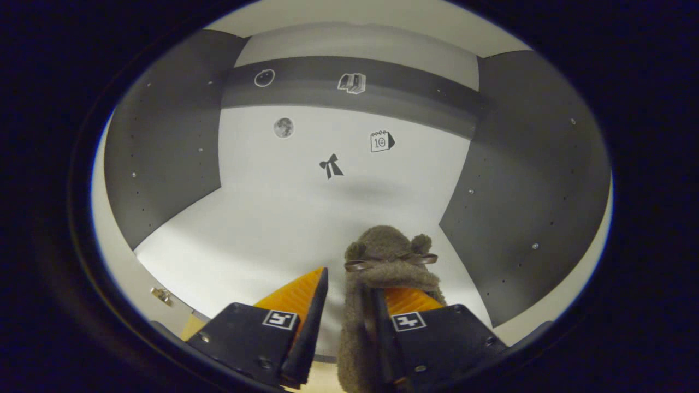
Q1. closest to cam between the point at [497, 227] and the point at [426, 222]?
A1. The point at [497, 227].

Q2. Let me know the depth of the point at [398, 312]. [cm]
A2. 7.3 cm.

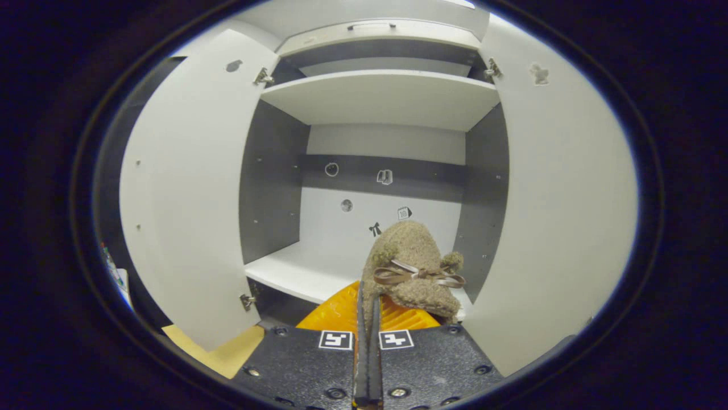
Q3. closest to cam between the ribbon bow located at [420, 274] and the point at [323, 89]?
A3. The ribbon bow located at [420, 274].

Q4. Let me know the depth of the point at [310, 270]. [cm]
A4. 39.5 cm.

